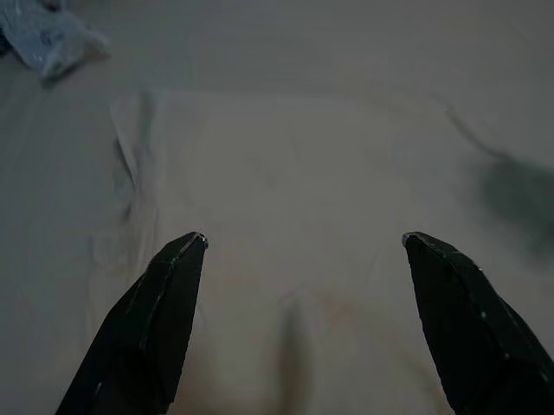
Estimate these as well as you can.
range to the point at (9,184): 407 mm
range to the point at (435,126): 433 mm
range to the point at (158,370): 71 mm
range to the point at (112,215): 363 mm
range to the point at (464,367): 75 mm
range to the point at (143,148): 420 mm
